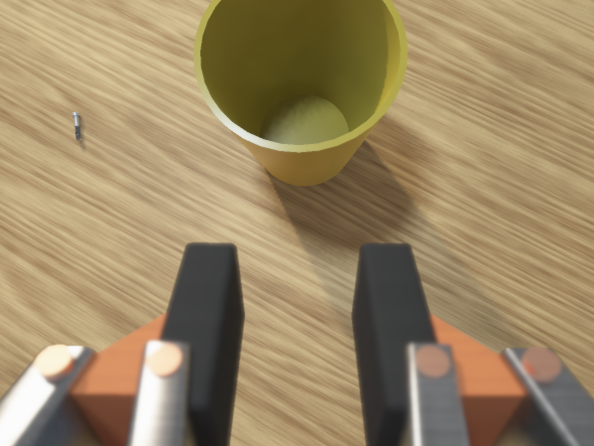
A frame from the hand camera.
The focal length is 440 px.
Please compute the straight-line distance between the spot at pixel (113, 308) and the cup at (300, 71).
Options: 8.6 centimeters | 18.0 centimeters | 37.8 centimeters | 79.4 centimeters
18.0 centimeters
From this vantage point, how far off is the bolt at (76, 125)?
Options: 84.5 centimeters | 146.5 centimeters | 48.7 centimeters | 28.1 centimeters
28.1 centimeters
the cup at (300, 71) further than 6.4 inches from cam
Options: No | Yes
Yes
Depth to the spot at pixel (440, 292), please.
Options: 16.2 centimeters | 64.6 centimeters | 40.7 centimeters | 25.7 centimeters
25.7 centimeters
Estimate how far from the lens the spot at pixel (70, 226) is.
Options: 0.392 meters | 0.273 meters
0.273 meters
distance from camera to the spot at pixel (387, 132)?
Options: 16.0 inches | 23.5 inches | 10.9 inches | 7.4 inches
10.9 inches
